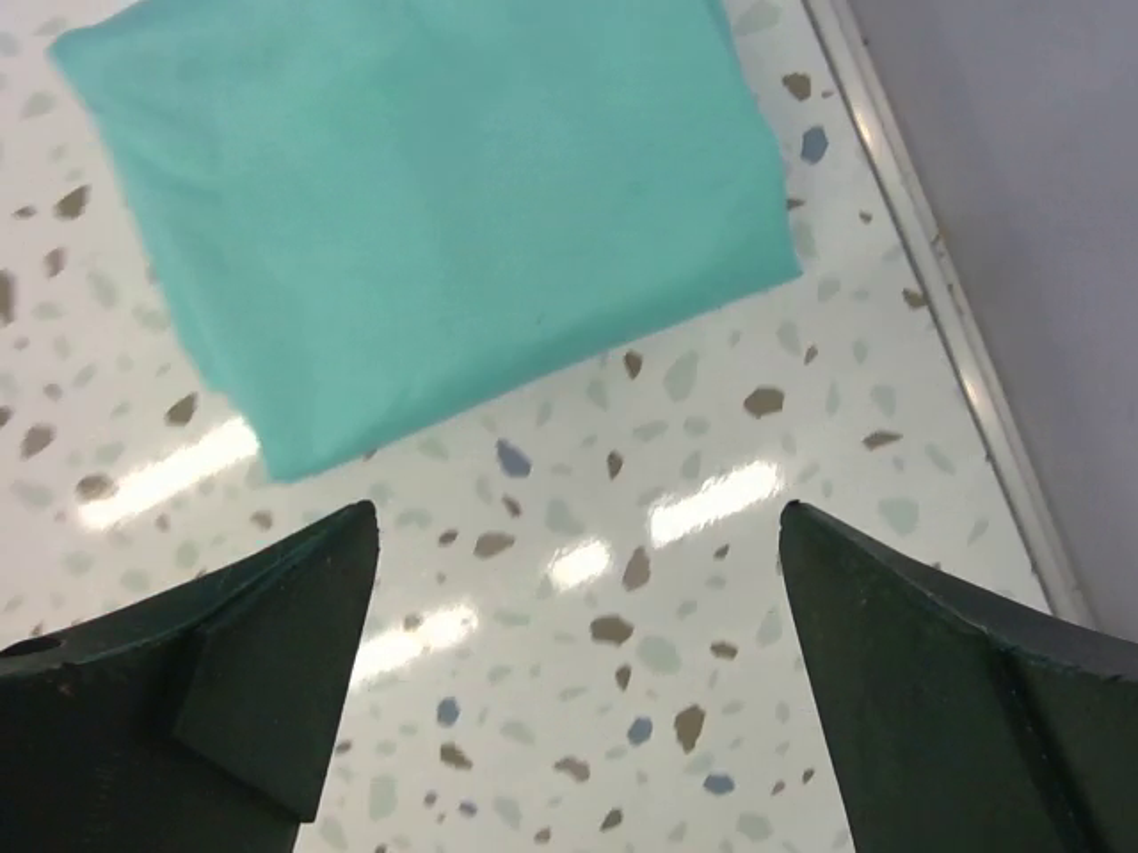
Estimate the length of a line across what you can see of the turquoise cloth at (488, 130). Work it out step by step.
Real span ≈ 26.4 cm
Endpoints: (156, 266), (728, 32)
Span in the image = sqrt((728 - 156)^2 + (266 - 32)^2) = 618 px
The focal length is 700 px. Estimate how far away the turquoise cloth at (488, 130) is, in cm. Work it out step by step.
Depth = focal length * real span / span in the image = 700 * 26.4 / 618 = 29.9 cm
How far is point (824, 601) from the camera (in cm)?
12.2
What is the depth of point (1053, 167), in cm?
25.8
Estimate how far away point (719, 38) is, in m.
0.28
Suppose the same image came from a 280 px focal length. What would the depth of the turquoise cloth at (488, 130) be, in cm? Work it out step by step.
Depth = focal length * real span / span in the image = 280 * 26.4 / 618 = 12.0 cm
